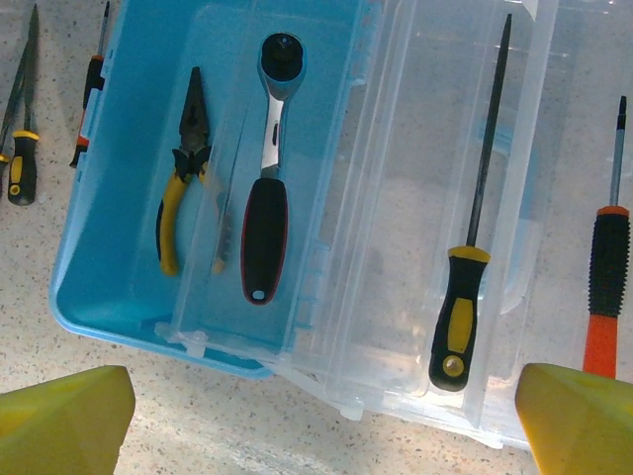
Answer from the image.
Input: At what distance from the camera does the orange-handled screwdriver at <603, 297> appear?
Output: 15.8 centimeters
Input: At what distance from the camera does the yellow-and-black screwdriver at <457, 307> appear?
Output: 16.1 centimeters
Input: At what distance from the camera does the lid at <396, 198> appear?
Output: 28.9 centimeters
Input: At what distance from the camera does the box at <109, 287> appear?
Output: 27.5 centimeters
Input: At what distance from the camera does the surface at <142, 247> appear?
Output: 30.0 centimeters
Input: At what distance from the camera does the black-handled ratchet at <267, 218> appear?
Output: 20.7 centimeters
